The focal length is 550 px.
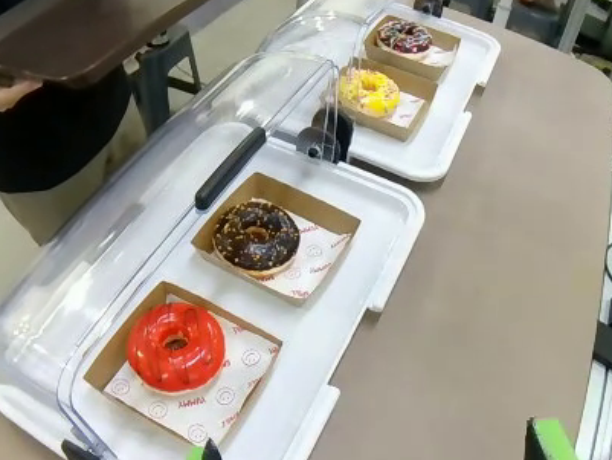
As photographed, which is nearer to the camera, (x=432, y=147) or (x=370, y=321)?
(x=370, y=321)

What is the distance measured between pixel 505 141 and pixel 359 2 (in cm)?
31.2

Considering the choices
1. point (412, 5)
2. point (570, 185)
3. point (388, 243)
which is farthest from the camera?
point (412, 5)

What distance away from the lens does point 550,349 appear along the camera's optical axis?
56.9cm

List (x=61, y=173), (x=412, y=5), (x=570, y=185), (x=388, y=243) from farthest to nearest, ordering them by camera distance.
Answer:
(x=412, y=5) > (x=61, y=173) > (x=570, y=185) > (x=388, y=243)

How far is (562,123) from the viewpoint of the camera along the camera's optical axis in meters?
0.85

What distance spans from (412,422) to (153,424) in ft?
0.80

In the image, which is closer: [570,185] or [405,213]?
[405,213]

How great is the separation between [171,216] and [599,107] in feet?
2.71

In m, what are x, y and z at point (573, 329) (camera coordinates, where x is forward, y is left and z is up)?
(0.588, -0.313, -0.112)

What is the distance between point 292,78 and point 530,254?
0.36 m

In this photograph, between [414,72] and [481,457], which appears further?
[414,72]

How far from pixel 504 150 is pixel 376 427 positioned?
1.550 ft

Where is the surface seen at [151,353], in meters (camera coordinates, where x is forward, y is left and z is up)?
(0.484, 0.142, -0.111)

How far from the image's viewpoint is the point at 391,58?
0.86 metres

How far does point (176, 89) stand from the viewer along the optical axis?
2.16 metres

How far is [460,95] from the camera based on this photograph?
84.2cm

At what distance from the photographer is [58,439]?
435 millimetres

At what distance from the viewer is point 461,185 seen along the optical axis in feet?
2.35

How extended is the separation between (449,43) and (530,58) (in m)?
0.18

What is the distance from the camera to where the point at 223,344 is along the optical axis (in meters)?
0.51

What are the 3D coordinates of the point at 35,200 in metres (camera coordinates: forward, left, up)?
(0.839, 0.444, 0.055)

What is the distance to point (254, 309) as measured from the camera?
1.818ft
